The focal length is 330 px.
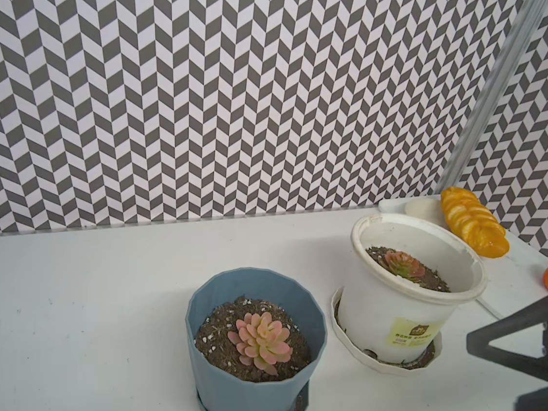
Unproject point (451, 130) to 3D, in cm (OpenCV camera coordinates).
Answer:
(42.2, -16.6, 86.8)

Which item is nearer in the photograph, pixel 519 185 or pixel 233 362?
pixel 233 362

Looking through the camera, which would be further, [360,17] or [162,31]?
[360,17]

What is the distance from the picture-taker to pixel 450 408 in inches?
16.74

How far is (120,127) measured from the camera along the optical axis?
545 mm

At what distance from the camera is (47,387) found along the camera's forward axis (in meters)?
0.33

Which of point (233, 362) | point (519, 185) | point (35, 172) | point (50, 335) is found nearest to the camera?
point (233, 362)

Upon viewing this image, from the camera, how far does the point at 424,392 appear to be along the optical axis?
436 mm

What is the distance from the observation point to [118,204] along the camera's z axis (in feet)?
1.99

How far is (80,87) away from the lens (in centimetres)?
49.2

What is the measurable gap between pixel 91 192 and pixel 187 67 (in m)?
0.28

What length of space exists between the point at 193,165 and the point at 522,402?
0.56 meters

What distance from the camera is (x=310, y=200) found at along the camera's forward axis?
0.80 meters

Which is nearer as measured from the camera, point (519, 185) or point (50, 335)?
point (50, 335)

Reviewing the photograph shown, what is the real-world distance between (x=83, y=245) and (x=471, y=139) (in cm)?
91.6

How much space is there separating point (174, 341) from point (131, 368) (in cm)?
6.2

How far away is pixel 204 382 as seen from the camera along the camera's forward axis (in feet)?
0.99

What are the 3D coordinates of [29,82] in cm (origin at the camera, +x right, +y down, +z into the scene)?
(-36.7, -17.2, 46.0)

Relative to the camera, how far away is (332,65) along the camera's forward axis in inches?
25.59

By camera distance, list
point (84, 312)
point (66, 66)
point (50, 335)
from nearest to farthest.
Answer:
point (50, 335)
point (84, 312)
point (66, 66)

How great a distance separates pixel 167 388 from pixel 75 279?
23.4cm

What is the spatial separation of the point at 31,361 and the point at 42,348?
1.9cm

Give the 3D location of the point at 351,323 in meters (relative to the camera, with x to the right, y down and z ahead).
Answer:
(0.106, 0.158, 0.466)
